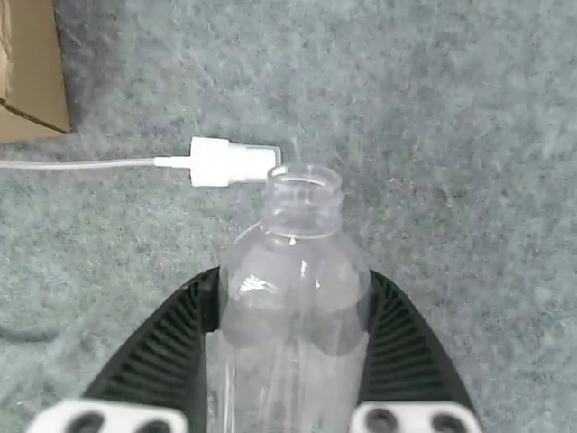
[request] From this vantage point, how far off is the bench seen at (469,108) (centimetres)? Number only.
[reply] 21.3
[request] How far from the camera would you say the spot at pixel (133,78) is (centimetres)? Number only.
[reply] 20.6
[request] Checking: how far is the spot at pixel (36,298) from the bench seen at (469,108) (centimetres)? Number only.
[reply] 23.9
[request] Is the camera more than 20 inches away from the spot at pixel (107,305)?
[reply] No.
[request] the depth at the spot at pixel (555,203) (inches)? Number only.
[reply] 8.5
